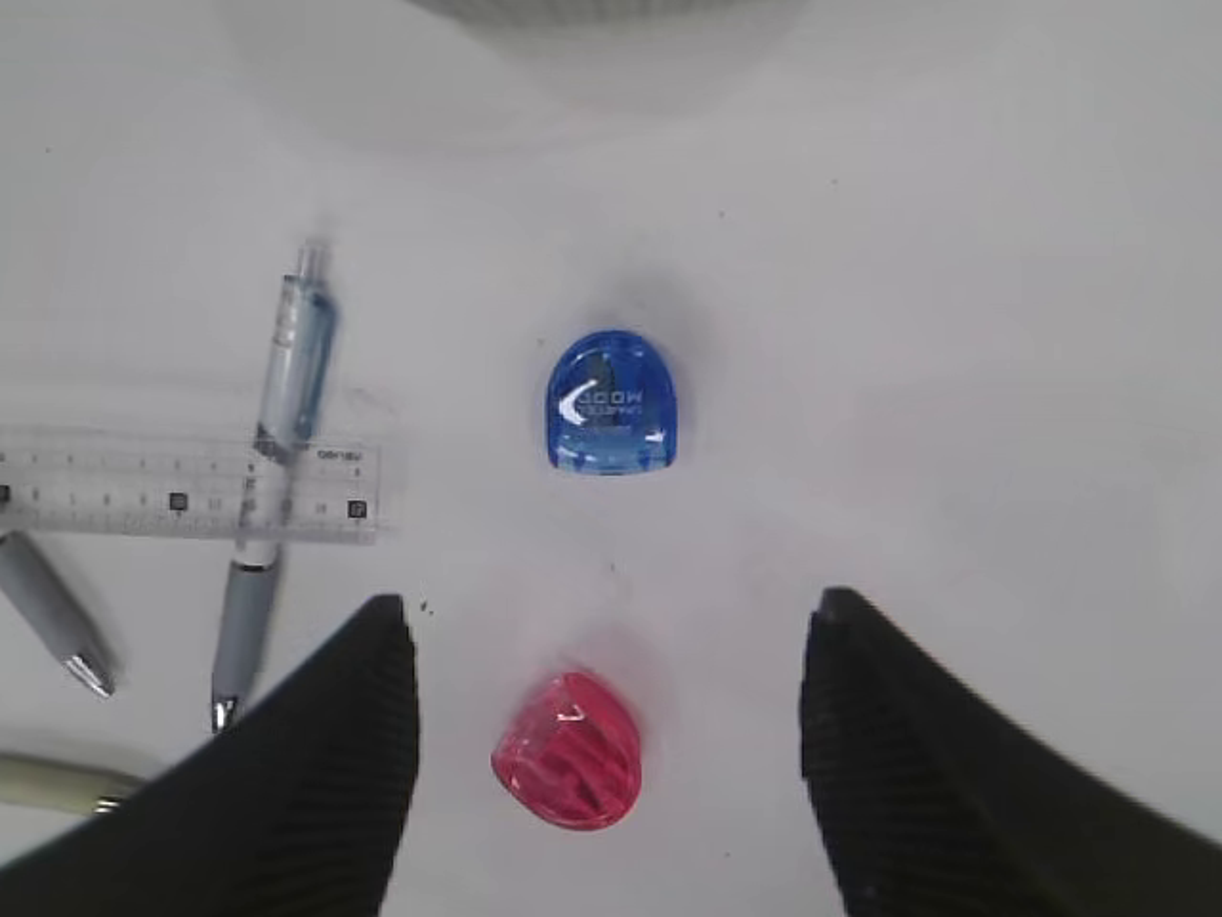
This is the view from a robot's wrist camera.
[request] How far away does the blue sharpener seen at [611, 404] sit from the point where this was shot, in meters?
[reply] 0.254
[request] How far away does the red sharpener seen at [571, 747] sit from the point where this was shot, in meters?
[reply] 0.269
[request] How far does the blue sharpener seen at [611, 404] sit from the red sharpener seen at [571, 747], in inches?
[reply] 3.9
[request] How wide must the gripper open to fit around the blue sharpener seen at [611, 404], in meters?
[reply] 0.036
